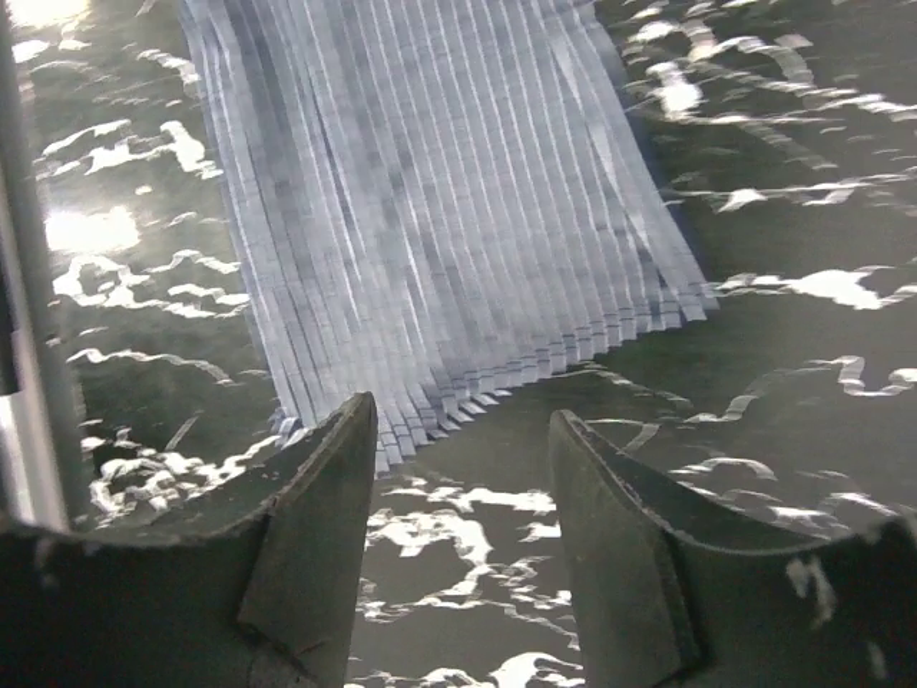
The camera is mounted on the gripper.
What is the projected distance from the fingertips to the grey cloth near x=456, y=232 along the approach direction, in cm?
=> 11.2 centimetres.
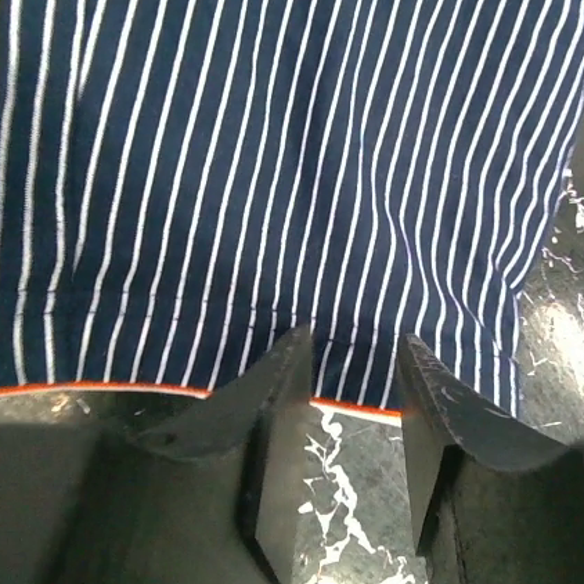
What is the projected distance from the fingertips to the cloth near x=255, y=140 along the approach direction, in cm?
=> 3.8 centimetres.
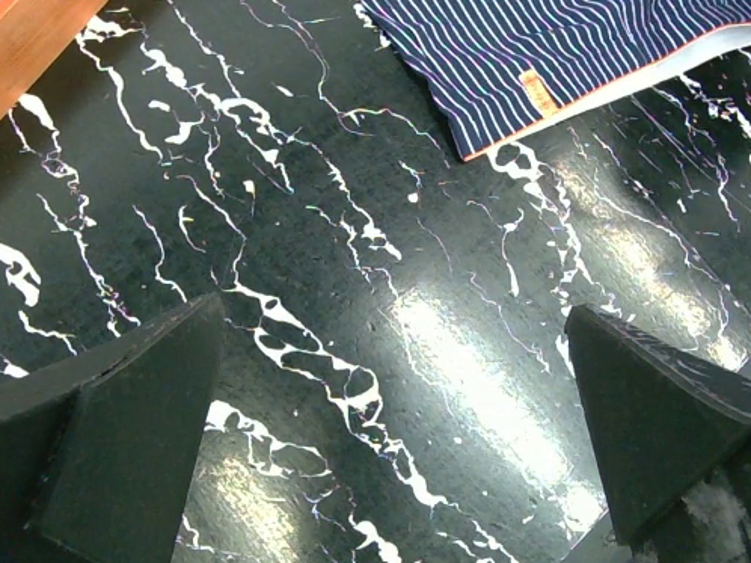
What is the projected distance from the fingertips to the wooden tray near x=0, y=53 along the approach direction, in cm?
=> 17.2 centimetres.
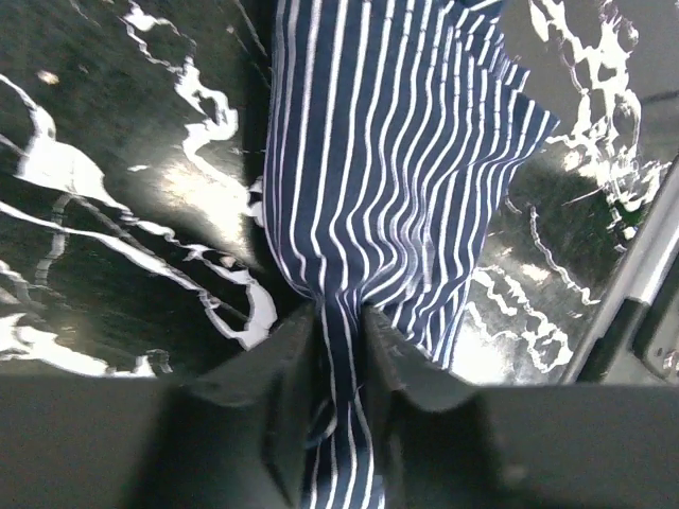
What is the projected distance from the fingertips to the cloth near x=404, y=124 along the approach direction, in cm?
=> 4.0 centimetres.
